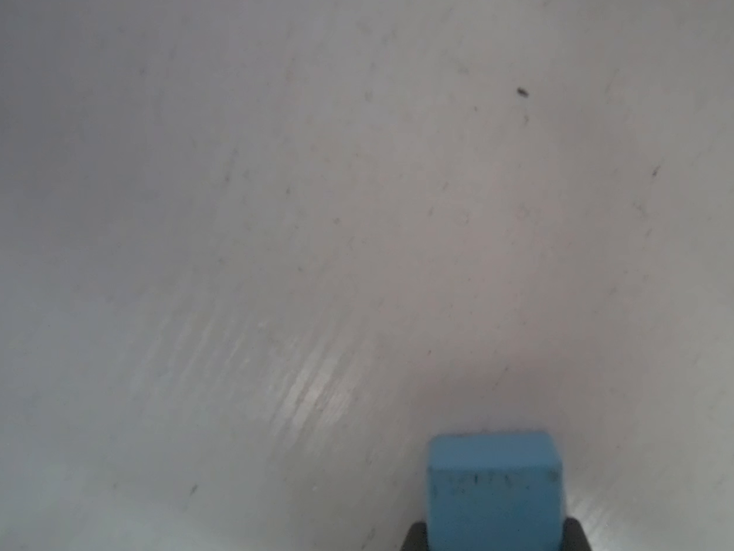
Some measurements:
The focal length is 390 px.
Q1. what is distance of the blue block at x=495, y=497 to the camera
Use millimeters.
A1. From the lens, the blue block at x=495, y=497 is about 70 mm away.

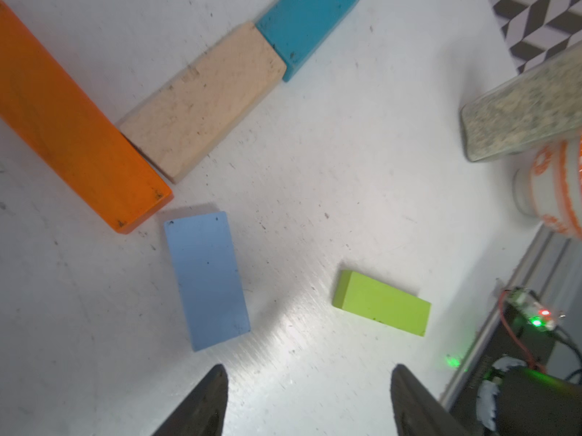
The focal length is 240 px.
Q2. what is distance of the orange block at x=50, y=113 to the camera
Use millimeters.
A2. From the lens, the orange block at x=50, y=113 is about 98 mm away.

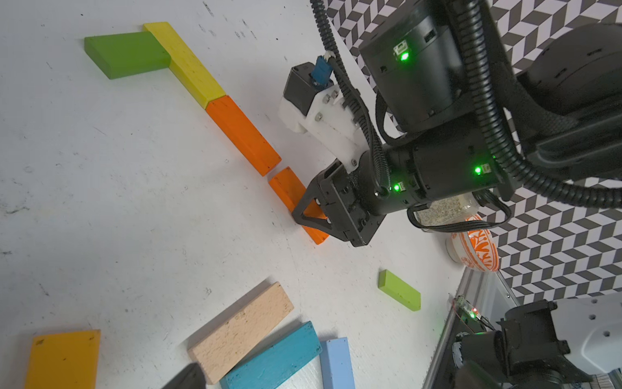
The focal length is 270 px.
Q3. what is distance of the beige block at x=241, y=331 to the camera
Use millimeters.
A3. From the lens, the beige block at x=241, y=331 is about 219 mm away.

